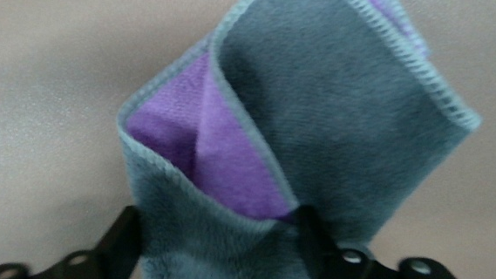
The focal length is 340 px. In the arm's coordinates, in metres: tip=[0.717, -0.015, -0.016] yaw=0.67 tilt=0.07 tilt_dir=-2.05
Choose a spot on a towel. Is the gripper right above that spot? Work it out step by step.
Towel: at (312, 101)
Where the gripper would land: (221, 214)
Gap right in the image ≈ 0.040 m
Gap up in the image ≈ 0.060 m
Image right, in the arm's axes = (cos(yaw), sin(yaw)) = (cos(0.67), sin(0.67)) = (0.784, 0.621)
Image up, in the arm's axes = (-sin(yaw), cos(yaw)) = (-0.621, 0.784)
Move = gap right × image right + gap up × image up = 0.040 × (0.784, 0.621) + 0.060 × (-0.621, 0.784) = (-0.006, 0.072) m
Target = tip + move = (0.717, -0.015) + (-0.006, 0.072) = (0.711, 0.057) m
Length of the move = √((-0.006)² + 0.072²) = 0.072 m
Lined up (within 0.02 m)? 0.072 ≥ 0.02, so no
